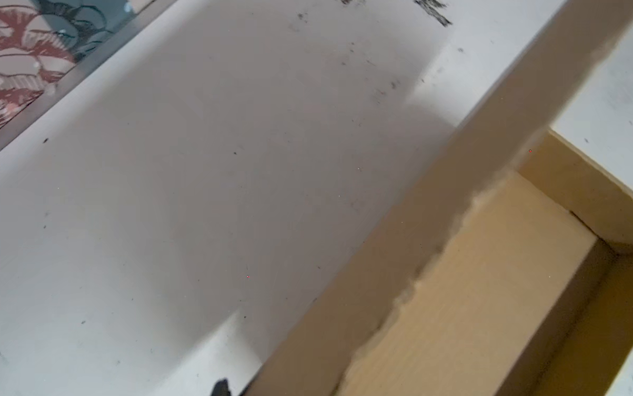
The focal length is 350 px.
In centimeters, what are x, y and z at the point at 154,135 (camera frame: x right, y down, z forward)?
(-16.2, -5.9, 32.9)

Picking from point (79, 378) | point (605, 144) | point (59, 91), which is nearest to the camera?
point (79, 378)

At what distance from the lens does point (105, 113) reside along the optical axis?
0.327 metres

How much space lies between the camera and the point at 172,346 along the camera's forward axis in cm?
28.0

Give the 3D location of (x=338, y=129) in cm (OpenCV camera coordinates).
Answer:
(1.9, -6.4, 36.3)

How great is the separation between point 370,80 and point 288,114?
95mm

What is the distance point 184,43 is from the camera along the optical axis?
1.195 feet

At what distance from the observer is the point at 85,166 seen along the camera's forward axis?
30.8 cm

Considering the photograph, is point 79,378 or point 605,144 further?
point 605,144

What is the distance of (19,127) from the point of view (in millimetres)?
315

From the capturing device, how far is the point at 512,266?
1.126ft

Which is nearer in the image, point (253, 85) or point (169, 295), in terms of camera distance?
point (169, 295)

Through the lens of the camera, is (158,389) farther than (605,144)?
No

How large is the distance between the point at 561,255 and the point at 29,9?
0.526 metres

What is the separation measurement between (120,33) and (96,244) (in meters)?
0.231

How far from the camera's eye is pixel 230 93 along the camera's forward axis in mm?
356

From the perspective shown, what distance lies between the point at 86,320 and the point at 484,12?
0.503 m

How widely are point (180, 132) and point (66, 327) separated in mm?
192

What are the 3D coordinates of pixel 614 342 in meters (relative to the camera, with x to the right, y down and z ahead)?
(0.205, 0.095, 0.295)

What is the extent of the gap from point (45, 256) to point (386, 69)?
0.376 meters

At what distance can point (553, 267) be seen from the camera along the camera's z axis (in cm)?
34.9

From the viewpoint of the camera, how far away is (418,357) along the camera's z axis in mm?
307

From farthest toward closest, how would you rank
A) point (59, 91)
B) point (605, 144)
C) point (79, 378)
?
point (605, 144)
point (59, 91)
point (79, 378)
